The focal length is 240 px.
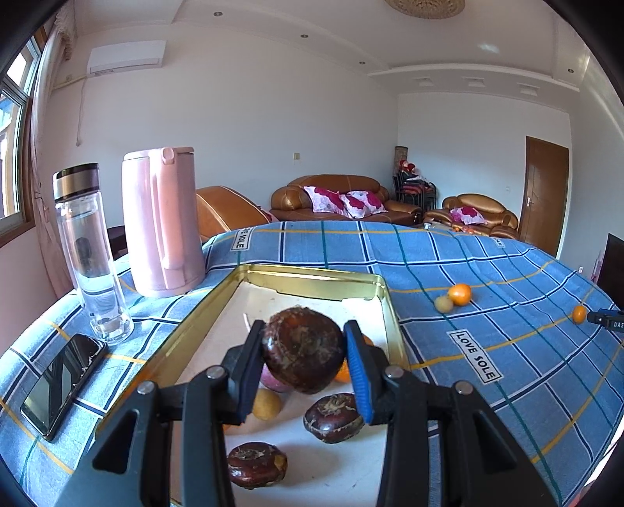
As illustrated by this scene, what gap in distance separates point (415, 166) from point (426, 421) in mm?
4849

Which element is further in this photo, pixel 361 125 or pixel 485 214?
pixel 361 125

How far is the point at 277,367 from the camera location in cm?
9.4

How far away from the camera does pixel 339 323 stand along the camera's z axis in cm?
27.7

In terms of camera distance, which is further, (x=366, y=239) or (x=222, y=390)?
(x=366, y=239)

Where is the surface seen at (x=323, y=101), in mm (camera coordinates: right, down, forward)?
(265, -2315, 2747)

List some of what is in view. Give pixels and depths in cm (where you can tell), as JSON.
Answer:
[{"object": "gold tin tray", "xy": [312, 275], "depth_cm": 31.5}, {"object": "phone", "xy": [64, 383]}, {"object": "pink kettle", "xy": [160, 222], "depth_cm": 27.4}, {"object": "clear glass bottle", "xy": [91, 254]}, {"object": "dark brown water chestnut", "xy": [302, 349]}, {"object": "yellow fruit", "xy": [267, 403], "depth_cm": 15.4}]

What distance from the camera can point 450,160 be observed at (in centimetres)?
339.6

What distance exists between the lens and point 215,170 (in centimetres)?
223.5

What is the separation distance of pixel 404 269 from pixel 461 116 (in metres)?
4.530

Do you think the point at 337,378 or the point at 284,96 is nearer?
the point at 337,378

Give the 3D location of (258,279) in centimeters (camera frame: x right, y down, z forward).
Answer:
(-6.5, 1.8, 33.0)

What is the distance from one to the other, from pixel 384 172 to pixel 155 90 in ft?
12.753

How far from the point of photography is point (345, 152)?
3.287m

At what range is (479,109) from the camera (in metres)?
2.622

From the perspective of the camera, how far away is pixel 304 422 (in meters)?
0.145

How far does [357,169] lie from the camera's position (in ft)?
11.629

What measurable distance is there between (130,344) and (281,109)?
2.987m
